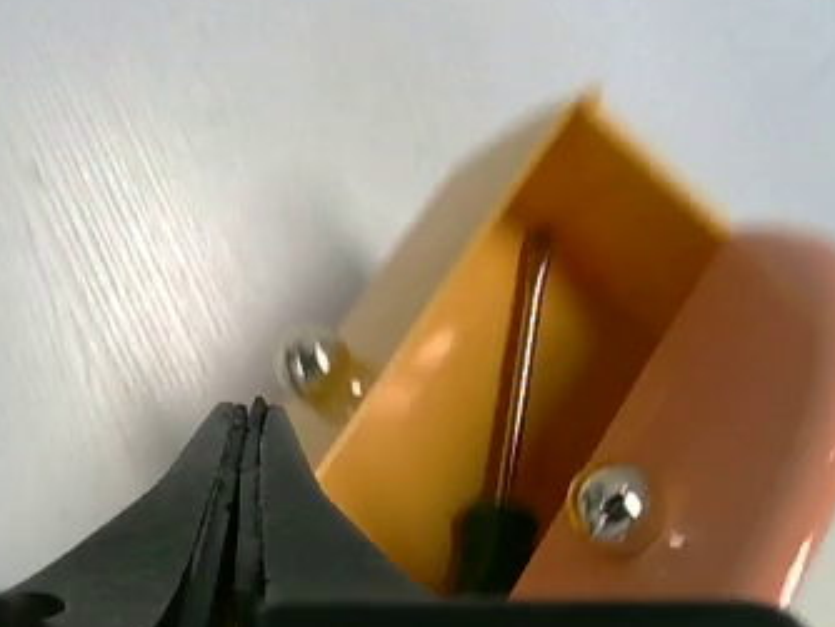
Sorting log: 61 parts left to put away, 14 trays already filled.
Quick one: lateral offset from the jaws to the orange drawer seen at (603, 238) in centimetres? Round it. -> About 11 cm to the right, I think.
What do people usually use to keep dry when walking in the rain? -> An umbrella or raincoat
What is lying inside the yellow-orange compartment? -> A thin metal rod with a dark handle, which looks like a screwdriver, is lying inside it.
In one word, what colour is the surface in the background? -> White
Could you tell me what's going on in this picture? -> A dark gripper is hovering close to an open yellow-orange container with a tool that looks like a screwdriver inside. Next to the opening is a smooth salmon-pink part with a shiny round knob, and another shiny knob is on the other side. Everything sits against a pale, streaky surface.
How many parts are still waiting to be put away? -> There are 61 parts left to put away.
